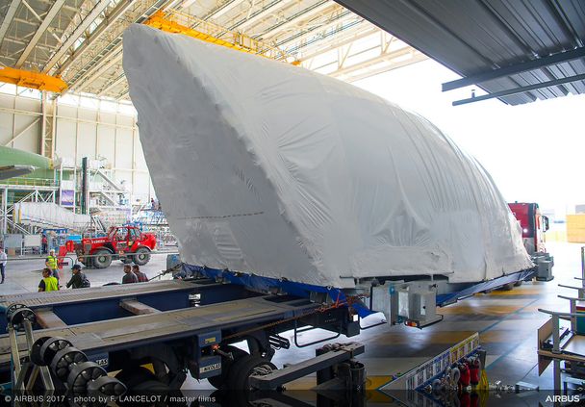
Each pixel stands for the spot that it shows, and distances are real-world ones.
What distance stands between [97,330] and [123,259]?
68.0ft

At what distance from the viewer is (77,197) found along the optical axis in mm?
37781

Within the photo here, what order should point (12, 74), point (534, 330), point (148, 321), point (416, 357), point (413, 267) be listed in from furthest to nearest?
point (12, 74) > point (534, 330) > point (416, 357) > point (413, 267) > point (148, 321)

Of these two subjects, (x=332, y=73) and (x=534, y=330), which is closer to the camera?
(x=534, y=330)

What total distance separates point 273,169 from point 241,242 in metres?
1.40

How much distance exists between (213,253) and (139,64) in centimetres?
272

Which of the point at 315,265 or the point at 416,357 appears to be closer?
the point at 315,265

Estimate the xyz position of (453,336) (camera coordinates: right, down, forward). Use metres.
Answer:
(3.30, 2.72, 8.49)

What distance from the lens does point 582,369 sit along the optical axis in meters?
4.59

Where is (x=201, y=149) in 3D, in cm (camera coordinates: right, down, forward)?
(-111, -66, 504)

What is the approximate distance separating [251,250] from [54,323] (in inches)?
88.9

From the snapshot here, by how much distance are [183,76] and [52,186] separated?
37.3 m

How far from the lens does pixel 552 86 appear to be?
29.7 feet

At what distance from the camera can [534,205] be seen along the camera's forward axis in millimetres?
13227

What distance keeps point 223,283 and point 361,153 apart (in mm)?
2849

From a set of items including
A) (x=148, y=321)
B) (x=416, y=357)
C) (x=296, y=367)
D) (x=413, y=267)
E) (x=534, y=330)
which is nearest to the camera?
(x=296, y=367)

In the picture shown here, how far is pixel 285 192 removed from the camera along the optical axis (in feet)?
14.5

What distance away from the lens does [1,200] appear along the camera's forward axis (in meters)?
34.5

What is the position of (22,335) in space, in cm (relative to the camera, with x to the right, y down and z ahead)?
(-246, 120, 378)

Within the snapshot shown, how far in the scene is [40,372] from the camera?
2.83m

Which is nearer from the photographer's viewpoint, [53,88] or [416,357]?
[416,357]

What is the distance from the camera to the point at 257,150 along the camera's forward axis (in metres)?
4.33

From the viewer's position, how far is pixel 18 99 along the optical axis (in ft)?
126
